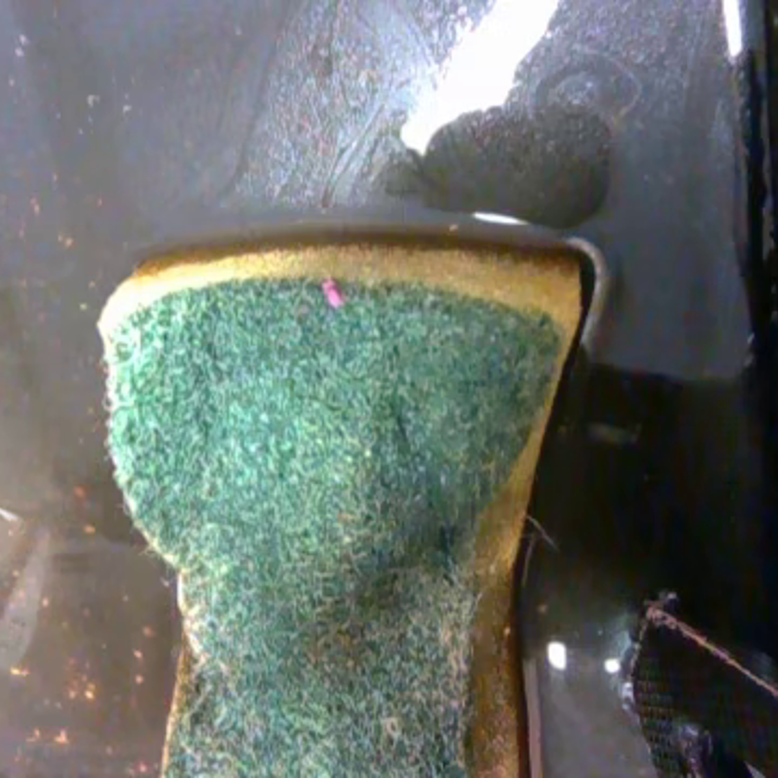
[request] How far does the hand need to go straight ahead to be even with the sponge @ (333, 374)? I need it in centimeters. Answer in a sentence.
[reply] Moving straight along its axis, the tool tip reaches the level of the sponge @ (333, 374) after 1.3 centimeters.
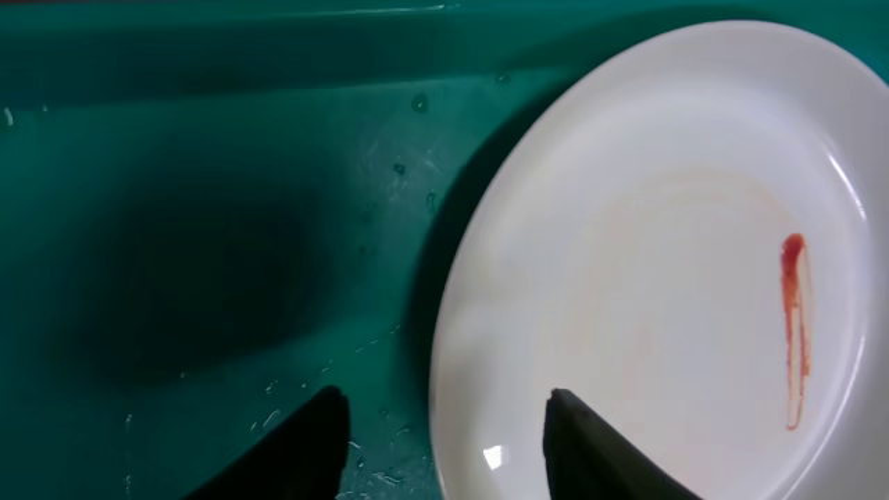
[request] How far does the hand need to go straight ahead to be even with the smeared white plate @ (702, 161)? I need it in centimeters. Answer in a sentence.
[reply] Moving straight along its axis, the tool tip reaches the level of the smeared white plate @ (702, 161) after 7.3 centimeters.
